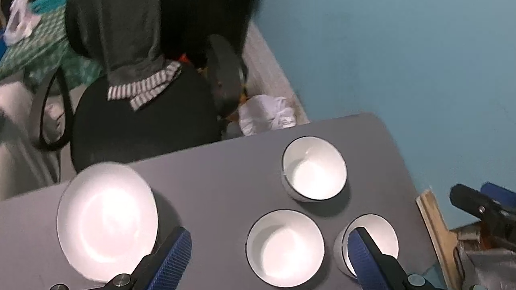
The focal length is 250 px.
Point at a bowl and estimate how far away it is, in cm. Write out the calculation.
Location: (313, 167)
Opposite edges: (314, 136), (314, 201)
Span in the image = 201 - 136 = 65 px
Actual span: about 10.8 cm
Depth = focal length * actual span / span in the image = 250 * 10.8 / 65 = 41.5 cm
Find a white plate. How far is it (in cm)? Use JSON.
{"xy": [107, 212], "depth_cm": 30.8}
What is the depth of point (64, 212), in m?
0.269
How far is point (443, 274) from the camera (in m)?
0.402
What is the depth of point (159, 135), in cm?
63.1
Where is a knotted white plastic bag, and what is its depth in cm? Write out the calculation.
Location: (264, 113)
Opposite edges: (239, 118), (291, 107)
Span in the image = sqrt((291 - 239)^2 + (118 - 107)^2) = 53 px
Actual span: about 19.1 cm
Depth = focal length * actual span / span in the image = 250 * 19.1 / 53 = 90.1 cm
